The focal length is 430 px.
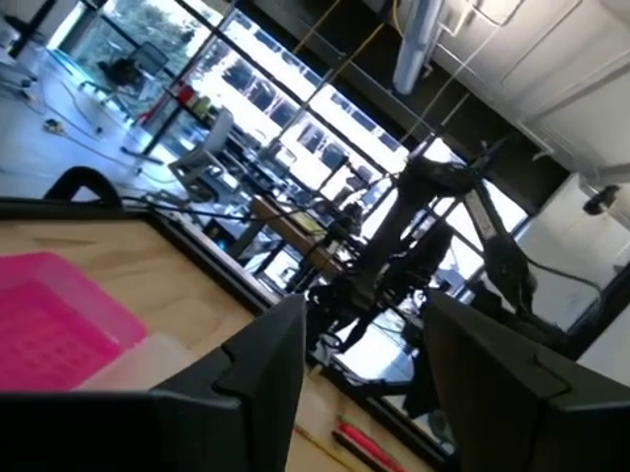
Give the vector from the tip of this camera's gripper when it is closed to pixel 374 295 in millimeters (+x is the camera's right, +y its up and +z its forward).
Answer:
(92, -85, 638)

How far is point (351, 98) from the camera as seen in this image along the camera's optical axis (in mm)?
4046

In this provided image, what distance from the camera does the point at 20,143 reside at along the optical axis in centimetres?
295.8

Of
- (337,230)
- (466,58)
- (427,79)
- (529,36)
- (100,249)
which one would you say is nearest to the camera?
(100,249)

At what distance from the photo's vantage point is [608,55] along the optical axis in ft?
8.250

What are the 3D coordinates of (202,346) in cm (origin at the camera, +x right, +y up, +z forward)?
(-14.4, -14.3, 55.2)

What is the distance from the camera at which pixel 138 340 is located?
1.431 ft

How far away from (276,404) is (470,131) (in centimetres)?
417.8

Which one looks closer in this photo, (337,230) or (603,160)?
(337,230)

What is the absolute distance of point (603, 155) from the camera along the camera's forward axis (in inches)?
127.43

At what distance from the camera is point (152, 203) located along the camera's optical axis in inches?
32.55

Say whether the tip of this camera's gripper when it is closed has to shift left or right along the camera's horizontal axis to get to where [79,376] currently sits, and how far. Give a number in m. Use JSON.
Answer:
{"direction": "left", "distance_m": 0.214}

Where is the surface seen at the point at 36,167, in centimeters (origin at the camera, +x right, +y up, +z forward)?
(-182.0, 45.0, 282.5)

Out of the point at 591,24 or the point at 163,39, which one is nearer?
the point at 591,24

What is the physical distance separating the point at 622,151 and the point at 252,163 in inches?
116.07

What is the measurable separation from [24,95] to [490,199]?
14.090 feet

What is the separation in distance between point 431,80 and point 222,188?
7.082ft

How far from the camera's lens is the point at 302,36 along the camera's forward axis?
4148mm

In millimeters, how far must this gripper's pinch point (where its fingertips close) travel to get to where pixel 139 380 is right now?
368

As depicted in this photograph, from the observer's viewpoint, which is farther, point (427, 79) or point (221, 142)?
point (427, 79)

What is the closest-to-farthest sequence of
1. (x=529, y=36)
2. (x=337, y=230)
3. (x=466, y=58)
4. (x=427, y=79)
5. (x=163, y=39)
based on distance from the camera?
1. (x=337, y=230)
2. (x=529, y=36)
3. (x=466, y=58)
4. (x=427, y=79)
5. (x=163, y=39)

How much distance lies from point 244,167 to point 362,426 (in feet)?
10.999

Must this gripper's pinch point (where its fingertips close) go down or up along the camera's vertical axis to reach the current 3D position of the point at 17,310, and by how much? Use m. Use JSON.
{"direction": "down", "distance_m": 0.046}

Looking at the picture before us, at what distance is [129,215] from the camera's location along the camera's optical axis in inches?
28.78

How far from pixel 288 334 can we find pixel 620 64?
10.487 ft

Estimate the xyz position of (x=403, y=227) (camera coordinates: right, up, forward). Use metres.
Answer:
(0.159, 0.015, 0.758)

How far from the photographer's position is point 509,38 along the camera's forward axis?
3027 mm
